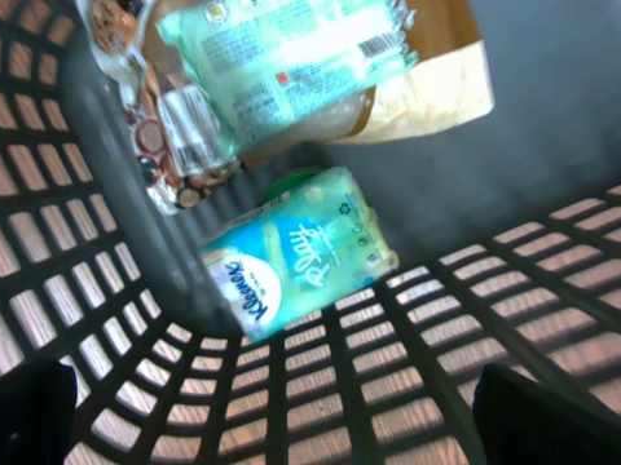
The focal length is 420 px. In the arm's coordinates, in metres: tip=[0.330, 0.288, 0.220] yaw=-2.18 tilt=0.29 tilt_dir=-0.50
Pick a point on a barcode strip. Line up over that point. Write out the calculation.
Barcode strip: pixel (386, 43)
Going straight down, the gripper lands at: (275, 279)
Error right in the picture: about 0.059 m
Error up in the picture: about 0.115 m
Picture right, in the arm's axes = (cos(yaw), sin(yaw)) = (cos(-2.18), sin(-2.18)) = (-0.572, -0.820)
Picture up, in the arm's axes = (-sin(yaw), cos(yaw)) = (0.820, -0.572)
Move = error right * picture right + error up * picture up = 0.059 * (-0.572, -0.820) + 0.115 * (0.820, -0.572) = (0.061, -0.114) m
Target = tip + move = (0.330, 0.288) + (0.061, -0.114) = (0.391, 0.174) m
Distance to move = sqrt(0.061^2 + (-0.114)^2) = 0.129 m
Lined up before the move (within 0.02 m)? 0.129 >= 0.02, so no
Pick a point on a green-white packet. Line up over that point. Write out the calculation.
Green-white packet: pixel (278, 56)
Going straight down, the gripper lands at: (275, 279)
Error right in the picture: about 0.000 m
Error up in the picture: about 0.103 m
Picture right, in the arm's axes = (cos(yaw), sin(yaw)) = (cos(-2.18), sin(-2.18)) = (-0.572, -0.820)
Picture up, in the arm's axes = (-sin(yaw), cos(yaw)) = (0.820, -0.572)
Move = error right * picture right + error up * picture up = 0.000 * (-0.572, -0.820) + 0.103 * (0.820, -0.572) = (0.084, -0.059) m
Target = tip + move = (0.330, 0.288) + (0.084, -0.059) = (0.414, 0.229) m
Distance to move = sqrt(0.084^2 + (-0.059)^2) = 0.103 m
Lined up before the move (within 0.02 m)? 0.103 >= 0.02, so no
